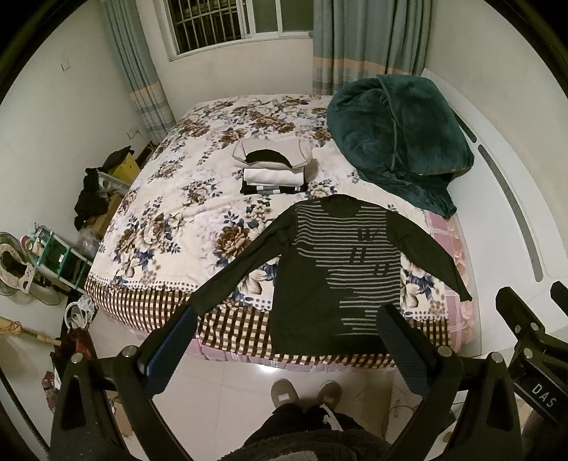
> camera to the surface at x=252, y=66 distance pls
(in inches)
About 54.0 in from the camera.
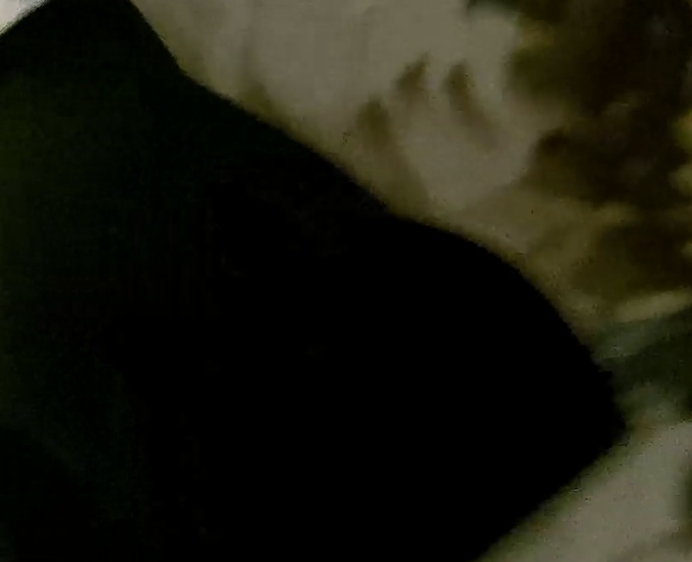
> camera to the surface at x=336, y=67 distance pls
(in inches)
About 5.7 in from the camera.
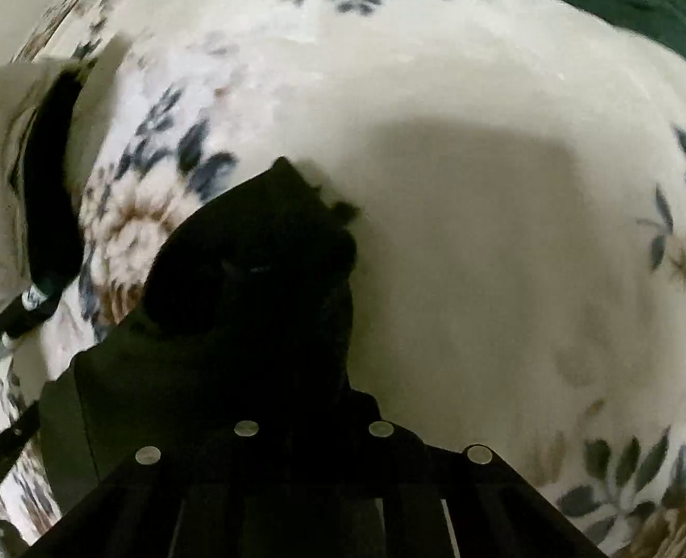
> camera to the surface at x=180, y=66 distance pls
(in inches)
About 6.1 in from the camera.
